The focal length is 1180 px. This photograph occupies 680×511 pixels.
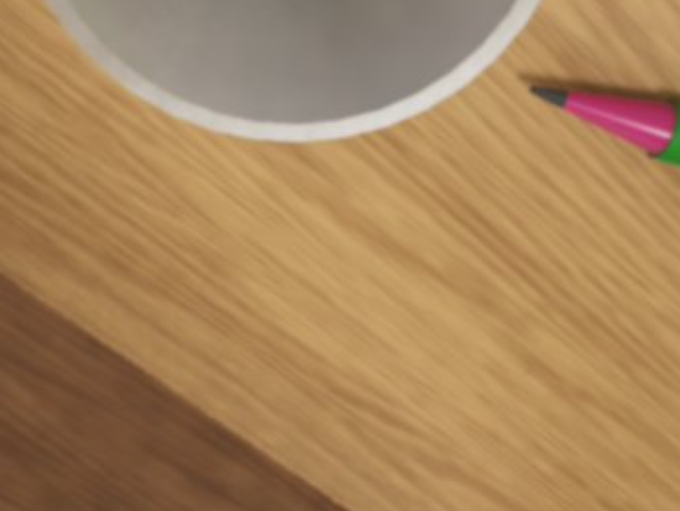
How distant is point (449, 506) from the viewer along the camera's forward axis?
0.372m

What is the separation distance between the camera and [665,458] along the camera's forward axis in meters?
0.362

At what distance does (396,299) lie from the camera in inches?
12.79

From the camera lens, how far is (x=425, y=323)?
330mm

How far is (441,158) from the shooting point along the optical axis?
29.9 cm

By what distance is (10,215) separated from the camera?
12.04 inches

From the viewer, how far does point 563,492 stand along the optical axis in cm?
37.0

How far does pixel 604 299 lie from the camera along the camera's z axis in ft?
1.071
